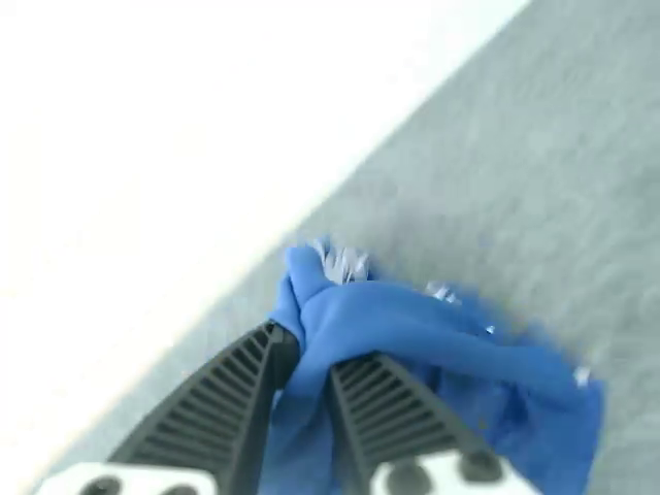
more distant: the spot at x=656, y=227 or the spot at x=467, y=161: the spot at x=467, y=161
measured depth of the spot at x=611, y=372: 11.7 inches
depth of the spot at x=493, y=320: 13.5 inches
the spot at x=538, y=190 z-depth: 14.9 inches
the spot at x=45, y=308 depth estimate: 14.1 inches
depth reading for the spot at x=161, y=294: 16.2 inches
